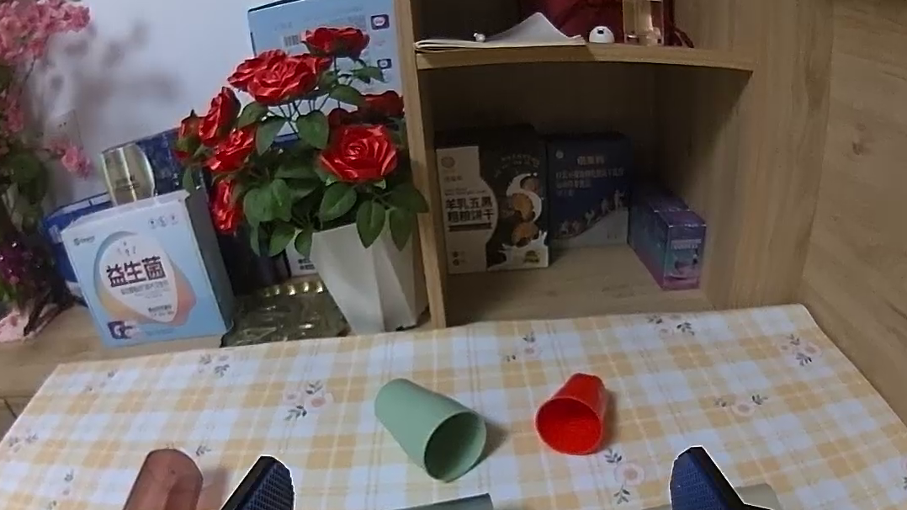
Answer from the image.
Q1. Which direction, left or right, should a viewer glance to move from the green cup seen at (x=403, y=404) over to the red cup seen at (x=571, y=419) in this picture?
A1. Right.

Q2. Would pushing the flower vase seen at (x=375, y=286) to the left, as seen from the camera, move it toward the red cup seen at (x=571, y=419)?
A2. No.

